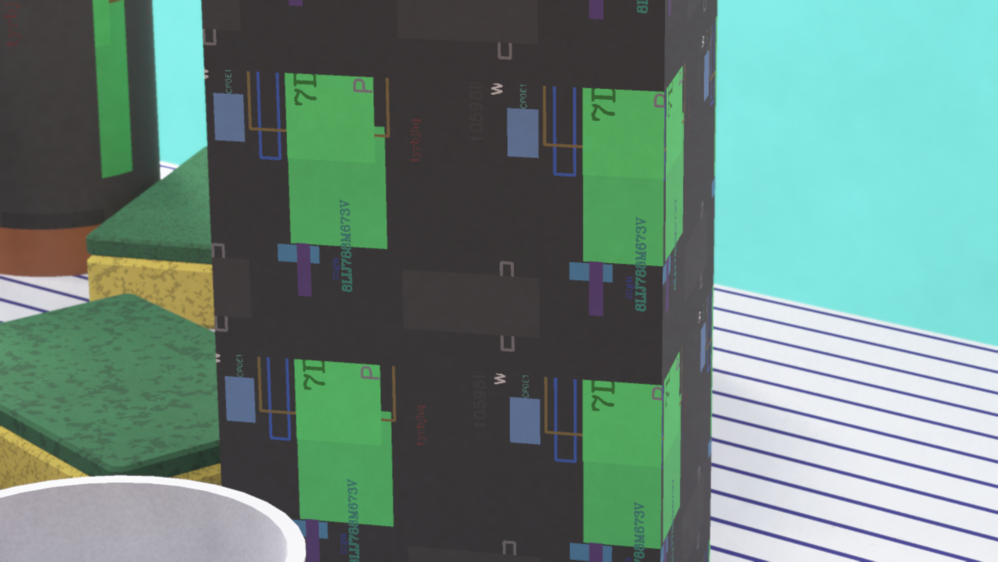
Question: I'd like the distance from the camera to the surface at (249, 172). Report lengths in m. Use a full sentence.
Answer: The camera sees the surface at (249, 172) at a depth of 0.616 meters.

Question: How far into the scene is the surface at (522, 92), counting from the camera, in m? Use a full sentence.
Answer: By my estimate, the surface at (522, 92) is 0.597 meters from the camera.

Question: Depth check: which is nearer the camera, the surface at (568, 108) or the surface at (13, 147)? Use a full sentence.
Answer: Weighing the surface at (568, 108) against the surface at (13, 147) for camera distance, the nearer is the surface at (568, 108).

